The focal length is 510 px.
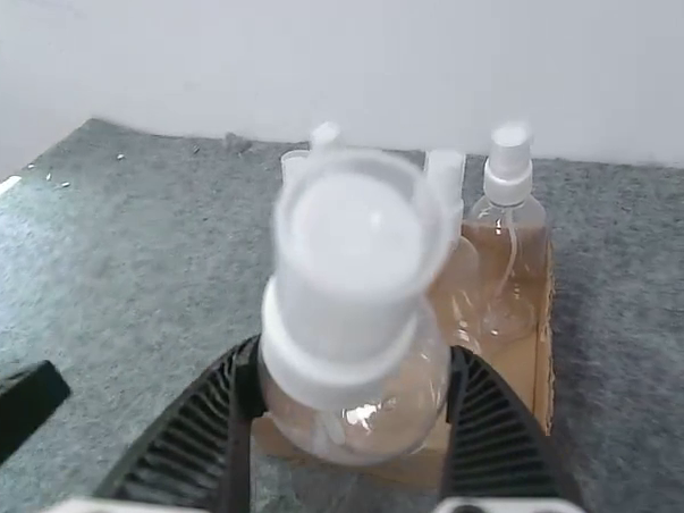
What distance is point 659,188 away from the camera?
0.39 meters

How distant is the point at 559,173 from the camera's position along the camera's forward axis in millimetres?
423

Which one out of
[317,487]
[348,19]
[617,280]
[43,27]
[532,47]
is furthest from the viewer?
[43,27]

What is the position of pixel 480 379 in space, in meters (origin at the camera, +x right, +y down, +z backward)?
(0.030, 0.027, -0.110)

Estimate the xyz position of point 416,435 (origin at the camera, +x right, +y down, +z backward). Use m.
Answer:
(0.016, 0.039, -0.112)

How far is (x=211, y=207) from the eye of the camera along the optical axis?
0.50 m

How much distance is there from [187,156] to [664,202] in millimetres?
467

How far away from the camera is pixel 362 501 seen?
27.1 cm

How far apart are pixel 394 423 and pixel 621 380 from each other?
233mm

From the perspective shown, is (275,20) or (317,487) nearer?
(317,487)

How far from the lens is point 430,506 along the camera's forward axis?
26.0cm

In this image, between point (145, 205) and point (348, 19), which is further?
point (145, 205)

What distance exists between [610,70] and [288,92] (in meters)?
0.29

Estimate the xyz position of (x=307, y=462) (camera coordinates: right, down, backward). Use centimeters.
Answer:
(-1.9, 11.7, -29.2)

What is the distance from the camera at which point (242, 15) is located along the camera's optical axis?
470 mm

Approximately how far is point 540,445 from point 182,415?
0.212 feet

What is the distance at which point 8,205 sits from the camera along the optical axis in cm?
59.2

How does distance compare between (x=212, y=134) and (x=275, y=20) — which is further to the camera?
(x=212, y=134)

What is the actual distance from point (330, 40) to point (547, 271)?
286 mm

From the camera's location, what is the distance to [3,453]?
0.18 m

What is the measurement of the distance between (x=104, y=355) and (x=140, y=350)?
0.03 metres

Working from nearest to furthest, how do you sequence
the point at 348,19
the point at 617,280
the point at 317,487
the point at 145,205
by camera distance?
the point at 317,487, the point at 617,280, the point at 348,19, the point at 145,205

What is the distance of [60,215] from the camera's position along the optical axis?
0.55 meters
